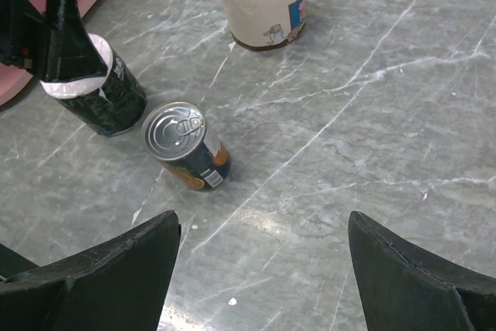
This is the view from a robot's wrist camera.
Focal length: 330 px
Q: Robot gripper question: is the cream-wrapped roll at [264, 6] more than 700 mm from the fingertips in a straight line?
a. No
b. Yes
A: a. No
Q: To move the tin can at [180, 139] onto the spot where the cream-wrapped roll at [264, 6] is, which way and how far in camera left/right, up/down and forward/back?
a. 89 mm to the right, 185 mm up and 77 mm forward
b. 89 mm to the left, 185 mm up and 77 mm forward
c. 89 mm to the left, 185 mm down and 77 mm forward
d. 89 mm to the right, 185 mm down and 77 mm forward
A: a. 89 mm to the right, 185 mm up and 77 mm forward
